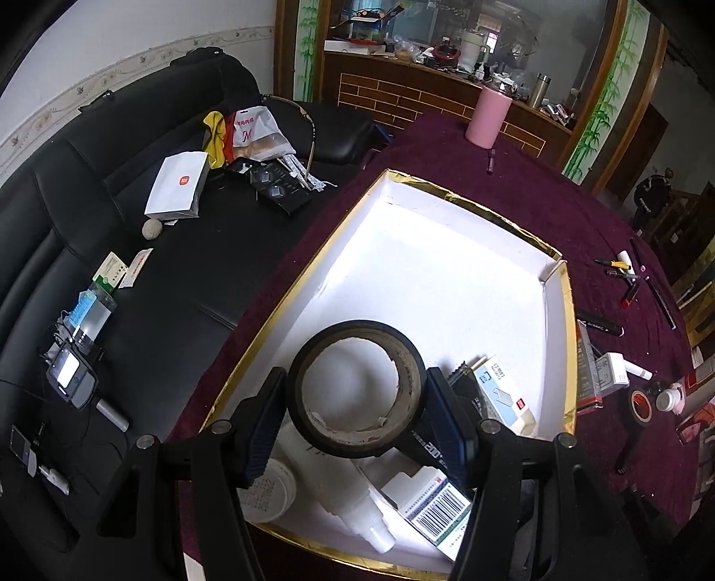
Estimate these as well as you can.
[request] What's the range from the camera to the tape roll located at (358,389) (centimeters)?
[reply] 17.7 centimeters
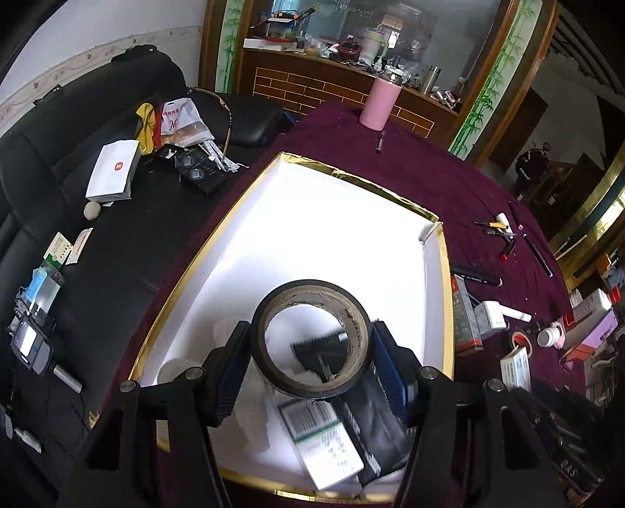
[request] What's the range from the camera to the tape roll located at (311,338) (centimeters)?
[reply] 19.0 centimeters
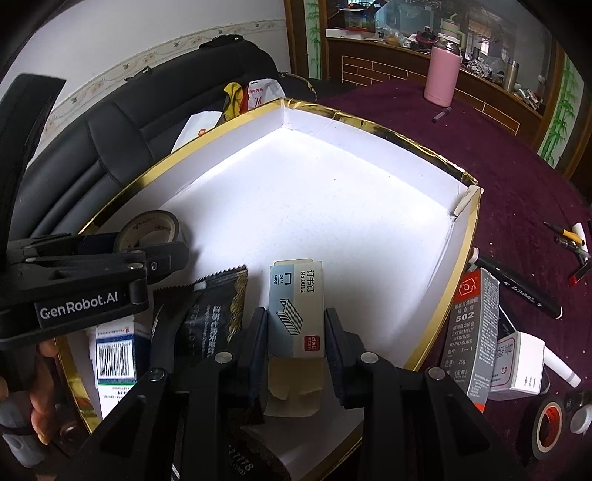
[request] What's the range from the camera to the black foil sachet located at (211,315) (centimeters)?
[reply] 10.9 centimeters
